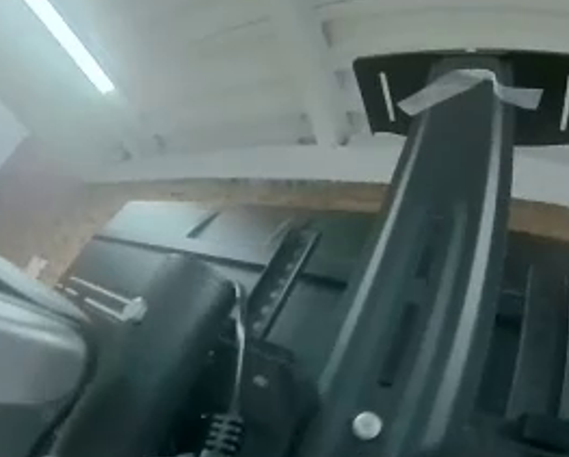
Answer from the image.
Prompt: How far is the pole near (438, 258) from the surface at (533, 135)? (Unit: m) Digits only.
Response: 0.288

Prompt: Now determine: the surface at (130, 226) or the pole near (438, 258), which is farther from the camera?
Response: surface at (130, 226)

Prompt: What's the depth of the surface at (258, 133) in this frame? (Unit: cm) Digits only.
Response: 198.9

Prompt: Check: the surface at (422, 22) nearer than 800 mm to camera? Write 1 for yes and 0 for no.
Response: 0

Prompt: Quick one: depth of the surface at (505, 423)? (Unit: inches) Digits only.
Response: 4.4

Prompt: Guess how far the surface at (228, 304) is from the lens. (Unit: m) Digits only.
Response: 0.171

